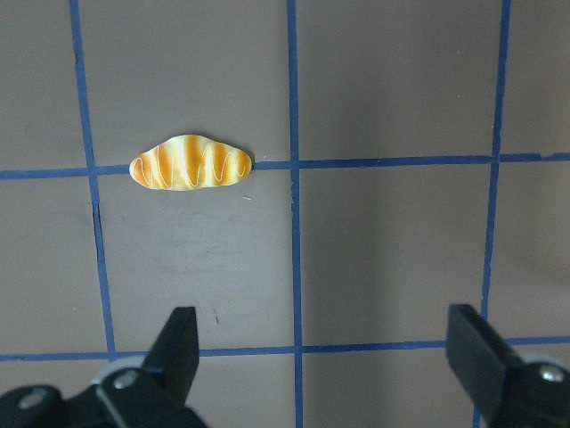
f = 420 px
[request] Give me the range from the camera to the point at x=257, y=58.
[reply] 46.4 cm
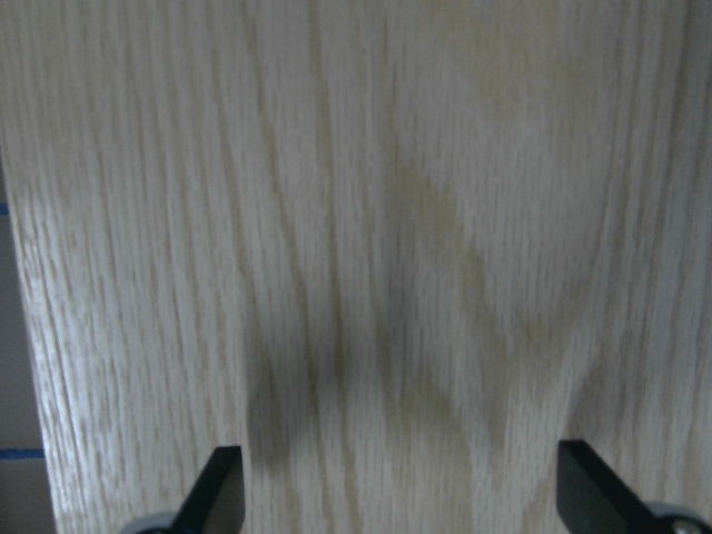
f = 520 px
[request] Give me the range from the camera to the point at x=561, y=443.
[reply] 14.3 cm
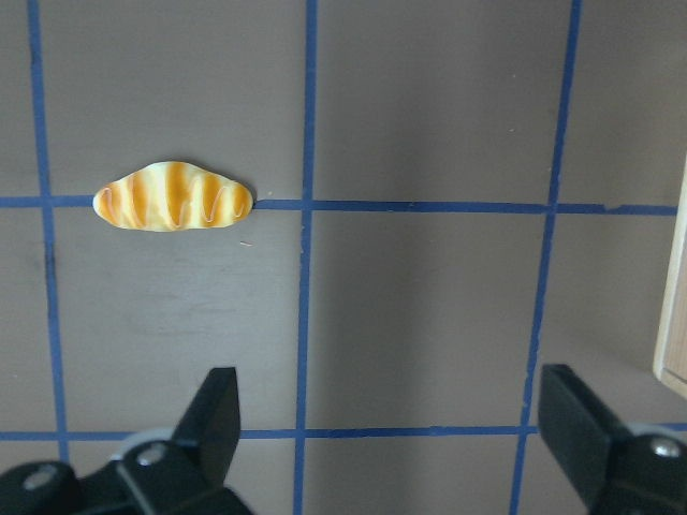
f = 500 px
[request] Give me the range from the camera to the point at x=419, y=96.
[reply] 45.7 cm
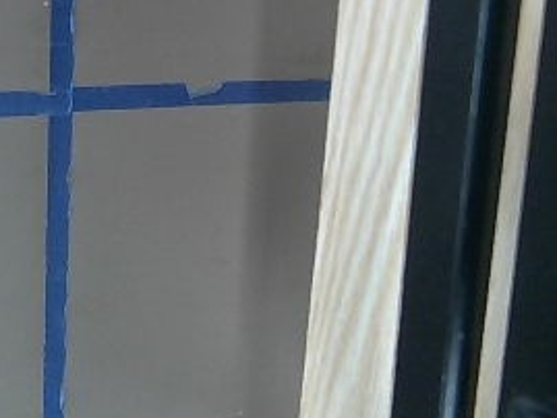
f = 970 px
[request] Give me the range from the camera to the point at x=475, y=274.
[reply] 13.7 cm
